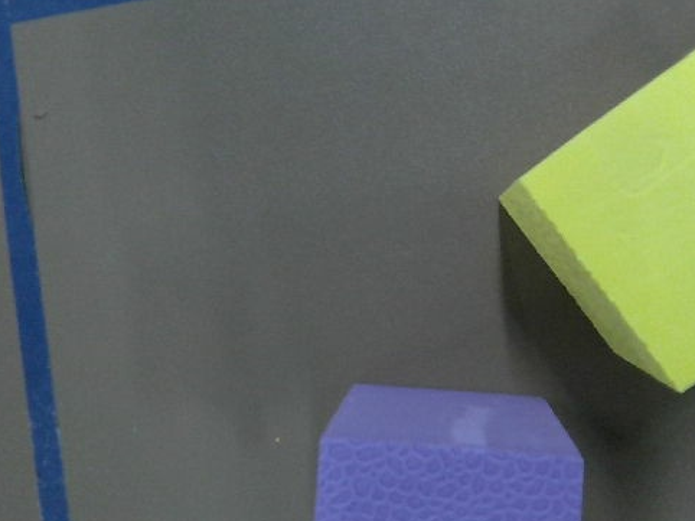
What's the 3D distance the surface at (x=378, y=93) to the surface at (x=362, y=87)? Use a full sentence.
In the real scene, the surface at (x=378, y=93) and the surface at (x=362, y=87) are separated by 0.2 inches, point to point.
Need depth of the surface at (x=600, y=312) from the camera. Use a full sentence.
Seen from the camera, the surface at (x=600, y=312) lies at a depth of 6.5 inches.
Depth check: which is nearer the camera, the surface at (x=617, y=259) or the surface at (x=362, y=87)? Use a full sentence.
In the depth comparison of the surface at (x=617, y=259) and the surface at (x=362, y=87), the closer one is the surface at (x=617, y=259).
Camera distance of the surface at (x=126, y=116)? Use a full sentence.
The camera sees the surface at (x=126, y=116) at a depth of 8.5 inches.
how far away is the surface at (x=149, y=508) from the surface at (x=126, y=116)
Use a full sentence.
In the real scene, the surface at (x=126, y=116) and the surface at (x=149, y=508) are separated by 4.9 inches, point to point.
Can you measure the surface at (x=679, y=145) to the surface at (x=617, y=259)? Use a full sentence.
Measured point to point, the surface at (x=679, y=145) and the surface at (x=617, y=259) are 1.1 inches apart.
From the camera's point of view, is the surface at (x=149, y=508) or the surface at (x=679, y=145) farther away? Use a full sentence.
When the surface at (x=679, y=145) and the surface at (x=149, y=508) are compared by camera distance, the farther is the surface at (x=149, y=508).
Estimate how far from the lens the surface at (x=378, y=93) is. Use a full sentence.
Relative to the camera, the surface at (x=378, y=93) sits at a depth of 8.1 inches.
